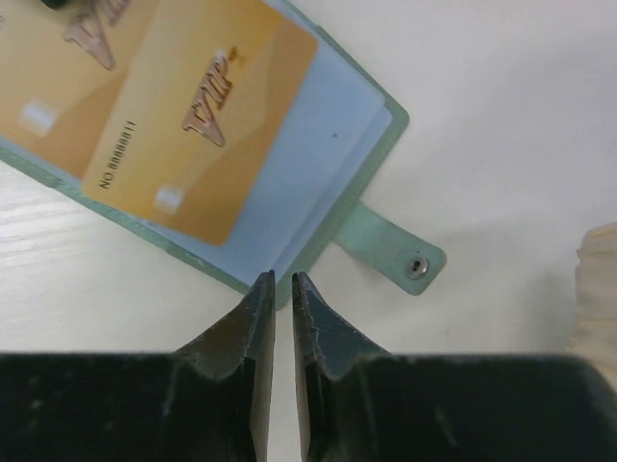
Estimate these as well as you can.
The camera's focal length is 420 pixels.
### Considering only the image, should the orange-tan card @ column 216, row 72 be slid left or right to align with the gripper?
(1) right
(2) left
(1) right

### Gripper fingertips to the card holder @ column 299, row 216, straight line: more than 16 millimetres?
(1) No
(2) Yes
(2) Yes

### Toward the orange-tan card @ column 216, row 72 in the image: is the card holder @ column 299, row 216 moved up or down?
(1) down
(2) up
(2) up

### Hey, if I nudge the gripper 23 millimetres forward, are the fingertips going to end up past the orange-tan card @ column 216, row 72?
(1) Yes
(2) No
(2) No

